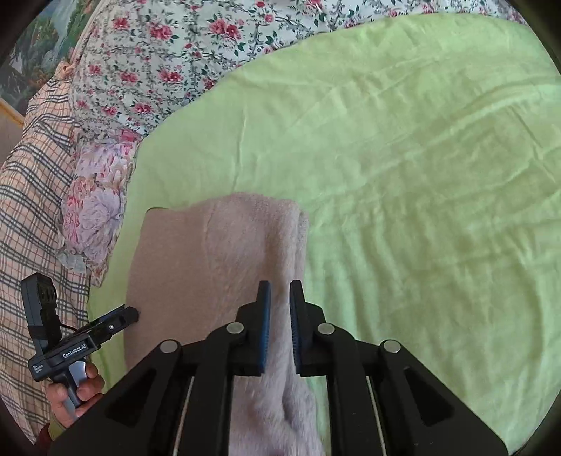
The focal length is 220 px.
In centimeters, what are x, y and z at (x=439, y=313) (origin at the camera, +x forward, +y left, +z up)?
(11.1, -11.2, -5.6)

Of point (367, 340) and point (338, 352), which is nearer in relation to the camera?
point (338, 352)

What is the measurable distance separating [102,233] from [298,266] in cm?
57.3

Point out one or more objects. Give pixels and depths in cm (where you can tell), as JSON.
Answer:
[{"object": "sweater", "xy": [217, 259], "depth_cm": 17.3}, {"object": "green sheet", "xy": [420, 175], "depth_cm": 15.7}, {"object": "plaid blanket", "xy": [27, 210]}]

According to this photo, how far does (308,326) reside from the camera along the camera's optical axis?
0.084 metres

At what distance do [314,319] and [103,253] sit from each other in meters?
0.608

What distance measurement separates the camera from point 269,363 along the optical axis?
0.397ft

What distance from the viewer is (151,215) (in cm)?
28.1

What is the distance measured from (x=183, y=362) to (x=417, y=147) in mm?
235

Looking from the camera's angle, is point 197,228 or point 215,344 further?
point 197,228

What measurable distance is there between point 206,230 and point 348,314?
0.140 m

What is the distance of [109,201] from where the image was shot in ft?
1.521

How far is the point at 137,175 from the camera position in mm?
446

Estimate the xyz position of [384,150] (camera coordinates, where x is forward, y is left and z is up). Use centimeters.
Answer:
(18.5, -10.5, 8.1)

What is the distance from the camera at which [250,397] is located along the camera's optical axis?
109 mm

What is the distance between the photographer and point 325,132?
0.223m

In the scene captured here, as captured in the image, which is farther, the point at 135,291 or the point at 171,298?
the point at 135,291

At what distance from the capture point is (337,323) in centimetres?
15.6
